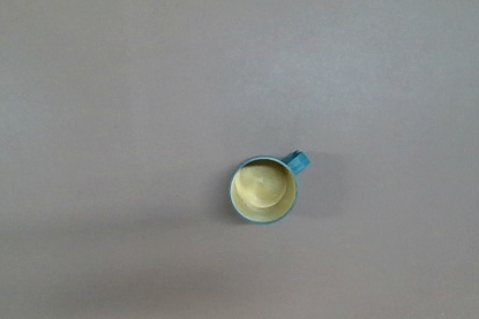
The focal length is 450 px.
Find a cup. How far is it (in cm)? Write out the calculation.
Pixel: (263, 189)
Opposite edges: (266, 156), (275, 221)
Span in the image = sqrt((275 - 266)**2 + (221 - 156)**2) = 66 px
Actual span ~ 8.8 cm
Distance from the camera = focal length * actual span / span in the image = 450 * 8.8 / 66 = 60.0 cm
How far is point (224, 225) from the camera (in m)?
0.632
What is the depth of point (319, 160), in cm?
61.2
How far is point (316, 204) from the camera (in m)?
0.623
